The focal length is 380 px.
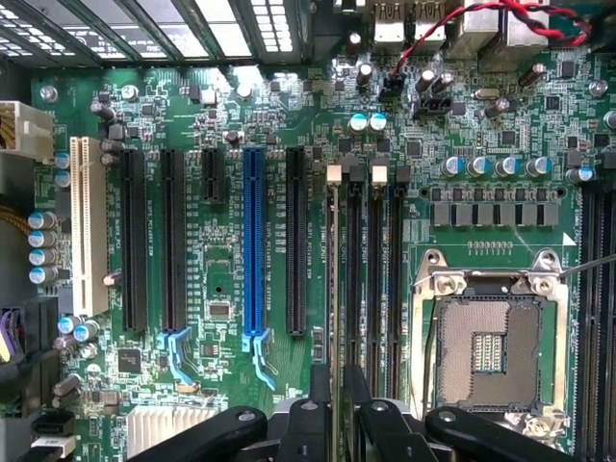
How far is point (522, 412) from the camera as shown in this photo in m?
0.19

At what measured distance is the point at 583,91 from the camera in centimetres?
18.1

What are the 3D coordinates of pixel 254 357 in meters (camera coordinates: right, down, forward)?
(-0.025, 0.057, 0.178)

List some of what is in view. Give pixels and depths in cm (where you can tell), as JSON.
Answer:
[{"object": "CPU socket", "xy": [486, 351], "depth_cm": 18.7}, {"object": "white end clips", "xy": [334, 173], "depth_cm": 16.9}, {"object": "ram", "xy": [332, 279]}]

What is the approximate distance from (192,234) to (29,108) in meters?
0.09

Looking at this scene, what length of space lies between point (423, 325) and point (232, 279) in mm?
99

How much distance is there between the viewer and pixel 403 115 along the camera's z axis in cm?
18.6

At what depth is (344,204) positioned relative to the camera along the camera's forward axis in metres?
0.19

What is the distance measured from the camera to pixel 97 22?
14.9 cm

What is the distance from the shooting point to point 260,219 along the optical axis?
0.18m

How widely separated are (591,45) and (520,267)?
11.1cm

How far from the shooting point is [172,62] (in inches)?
7.34

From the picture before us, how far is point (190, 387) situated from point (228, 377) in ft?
0.07

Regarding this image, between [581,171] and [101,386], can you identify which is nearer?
[581,171]

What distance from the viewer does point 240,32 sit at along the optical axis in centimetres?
15.8

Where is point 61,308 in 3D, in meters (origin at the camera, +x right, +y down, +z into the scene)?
(-0.127, 0.038, 0.194)
